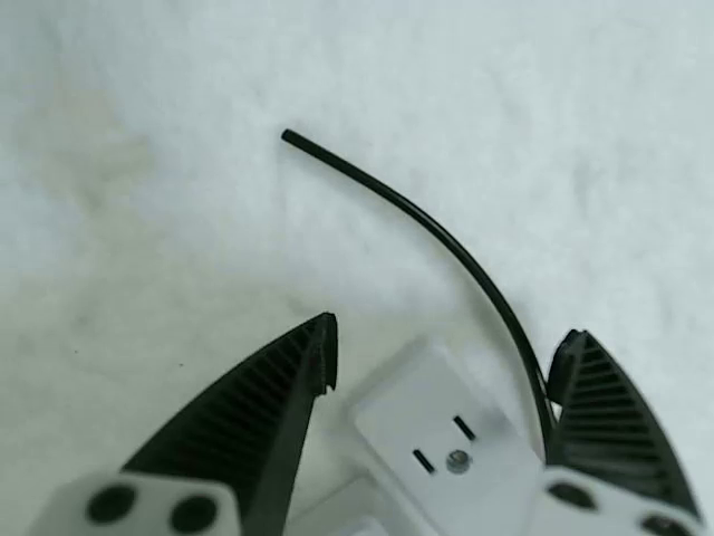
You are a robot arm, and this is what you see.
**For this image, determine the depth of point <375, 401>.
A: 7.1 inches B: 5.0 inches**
B: 5.0 inches

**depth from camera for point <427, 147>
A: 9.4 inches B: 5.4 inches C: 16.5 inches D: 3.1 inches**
B: 5.4 inches

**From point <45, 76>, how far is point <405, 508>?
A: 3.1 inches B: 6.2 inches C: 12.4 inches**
B: 6.2 inches

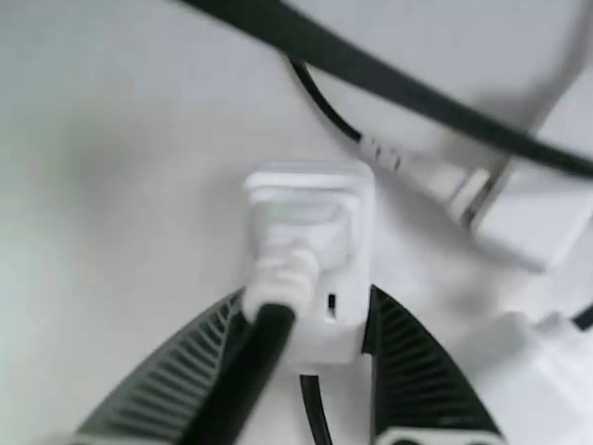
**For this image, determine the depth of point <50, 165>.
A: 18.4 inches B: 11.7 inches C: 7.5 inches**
C: 7.5 inches

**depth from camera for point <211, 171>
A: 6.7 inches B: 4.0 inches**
A: 6.7 inches

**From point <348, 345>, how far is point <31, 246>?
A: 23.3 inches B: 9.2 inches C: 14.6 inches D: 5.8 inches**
D: 5.8 inches

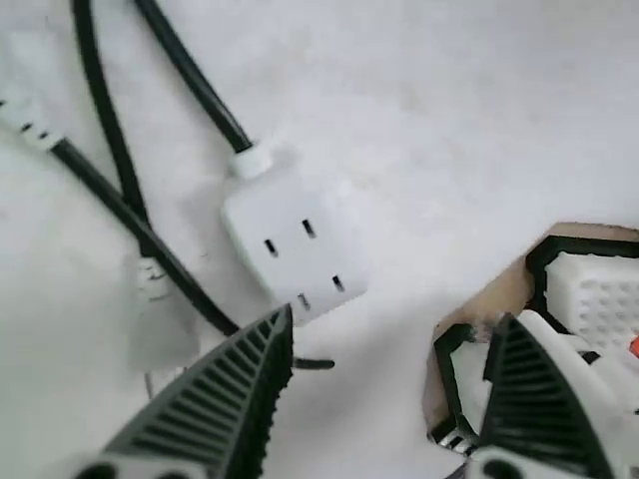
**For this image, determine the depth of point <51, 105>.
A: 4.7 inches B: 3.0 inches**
A: 4.7 inches

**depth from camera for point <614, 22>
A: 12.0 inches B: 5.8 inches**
B: 5.8 inches

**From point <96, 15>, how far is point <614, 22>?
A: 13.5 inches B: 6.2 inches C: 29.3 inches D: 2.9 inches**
B: 6.2 inches

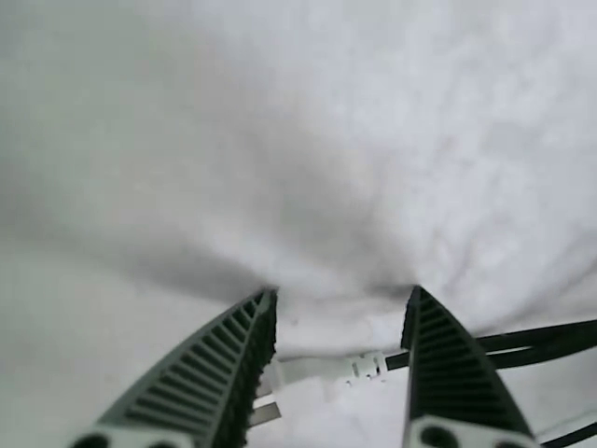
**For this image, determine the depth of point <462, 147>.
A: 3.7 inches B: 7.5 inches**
A: 3.7 inches

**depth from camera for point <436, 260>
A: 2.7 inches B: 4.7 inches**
B: 4.7 inches

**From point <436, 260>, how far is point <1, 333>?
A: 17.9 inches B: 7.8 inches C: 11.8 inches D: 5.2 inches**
D: 5.2 inches

